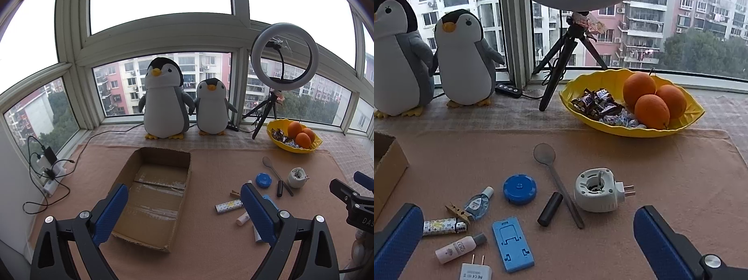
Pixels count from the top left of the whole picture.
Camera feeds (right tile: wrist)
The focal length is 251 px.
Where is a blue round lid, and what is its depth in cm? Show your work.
Position in the image: (519, 189)
Endpoints: (502, 190), (537, 190)
Size in the image = 537 − 502 = 35 px
Physical size ≈ 5.1 cm
Depth = focal length × physical size / size in the image = 251 × 5.1 / 35 = 36.6 cm
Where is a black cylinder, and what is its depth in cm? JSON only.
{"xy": [550, 209], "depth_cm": 33.4}
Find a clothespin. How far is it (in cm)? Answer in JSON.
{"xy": [457, 212], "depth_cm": 33.3}
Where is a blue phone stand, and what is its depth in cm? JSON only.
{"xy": [513, 243], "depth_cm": 30.7}
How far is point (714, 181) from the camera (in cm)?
34.7
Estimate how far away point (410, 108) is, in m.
0.558
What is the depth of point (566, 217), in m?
0.339
